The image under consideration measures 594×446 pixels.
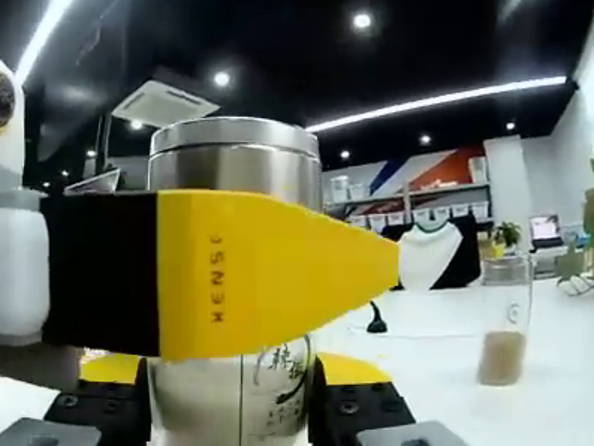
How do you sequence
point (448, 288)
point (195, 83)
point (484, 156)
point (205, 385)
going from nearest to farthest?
1. point (205, 385)
2. point (448, 288)
3. point (195, 83)
4. point (484, 156)

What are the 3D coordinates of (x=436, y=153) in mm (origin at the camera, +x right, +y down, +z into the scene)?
(2404, -1126, 4905)

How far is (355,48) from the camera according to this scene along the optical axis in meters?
2.834

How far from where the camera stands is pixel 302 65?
3.053 meters

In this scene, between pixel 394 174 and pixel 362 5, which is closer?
pixel 362 5

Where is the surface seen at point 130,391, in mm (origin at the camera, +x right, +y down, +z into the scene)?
(-44, 48, 70)

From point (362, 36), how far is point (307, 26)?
0.582 m

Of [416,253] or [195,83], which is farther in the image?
[195,83]

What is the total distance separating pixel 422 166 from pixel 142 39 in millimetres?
4523

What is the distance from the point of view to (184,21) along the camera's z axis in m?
2.155

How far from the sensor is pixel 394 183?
5.285 m

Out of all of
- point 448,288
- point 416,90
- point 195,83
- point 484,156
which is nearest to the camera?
point 448,288

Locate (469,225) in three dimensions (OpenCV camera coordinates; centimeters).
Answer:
(64.2, 1.3, 104.2)

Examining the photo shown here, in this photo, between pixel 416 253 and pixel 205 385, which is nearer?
pixel 205 385

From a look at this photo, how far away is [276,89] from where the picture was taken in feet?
11.439

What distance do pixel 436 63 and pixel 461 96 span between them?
0.477 meters

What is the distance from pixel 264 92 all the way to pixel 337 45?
1.127 meters

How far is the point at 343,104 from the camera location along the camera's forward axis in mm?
3962

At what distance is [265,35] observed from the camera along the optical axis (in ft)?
8.273

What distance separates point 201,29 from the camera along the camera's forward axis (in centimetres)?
229.3

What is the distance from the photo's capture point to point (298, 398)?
0.090 m

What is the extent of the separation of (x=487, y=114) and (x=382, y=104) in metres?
1.959

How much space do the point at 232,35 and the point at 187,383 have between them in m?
2.991
